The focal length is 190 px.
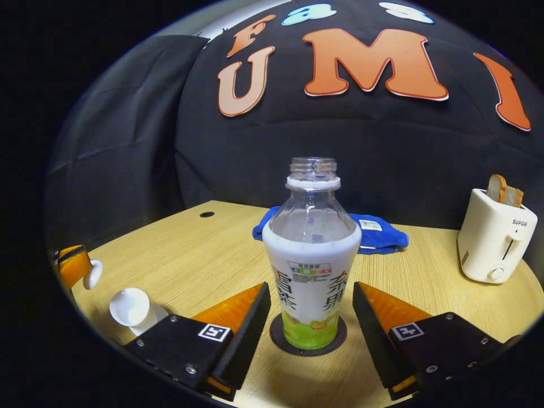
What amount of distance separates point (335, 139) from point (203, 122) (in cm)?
49.4

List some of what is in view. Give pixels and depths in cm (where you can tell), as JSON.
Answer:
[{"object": "wooden table", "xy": [211, 255], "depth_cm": 34.0}, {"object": "white toaster", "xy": [494, 235]}, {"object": "capless water bottle", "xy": [312, 266]}, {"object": "dark round coaster", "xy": [307, 352]}, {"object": "folded blue towel", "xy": [378, 235], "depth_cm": 30.9}, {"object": "open teacup", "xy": [129, 307]}]

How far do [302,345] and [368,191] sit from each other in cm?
38.0

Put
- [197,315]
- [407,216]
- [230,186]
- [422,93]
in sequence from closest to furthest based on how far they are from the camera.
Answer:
[197,315] → [422,93] → [407,216] → [230,186]

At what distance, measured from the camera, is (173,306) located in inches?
7.79

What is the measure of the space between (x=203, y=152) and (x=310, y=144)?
1.395ft

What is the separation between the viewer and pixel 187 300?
216mm

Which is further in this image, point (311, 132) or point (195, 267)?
point (311, 132)

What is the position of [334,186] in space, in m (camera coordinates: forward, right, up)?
(0.078, 0.028, 0.009)

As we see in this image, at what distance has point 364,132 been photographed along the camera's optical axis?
333mm

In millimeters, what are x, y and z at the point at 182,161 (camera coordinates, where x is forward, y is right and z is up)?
(745, -422, 219)

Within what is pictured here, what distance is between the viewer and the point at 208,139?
23.82 inches

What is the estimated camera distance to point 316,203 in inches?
3.18

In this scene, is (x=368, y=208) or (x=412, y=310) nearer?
(x=412, y=310)

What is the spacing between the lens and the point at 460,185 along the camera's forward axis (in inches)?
9.80

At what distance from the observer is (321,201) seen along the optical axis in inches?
3.16

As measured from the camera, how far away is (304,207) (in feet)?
0.272
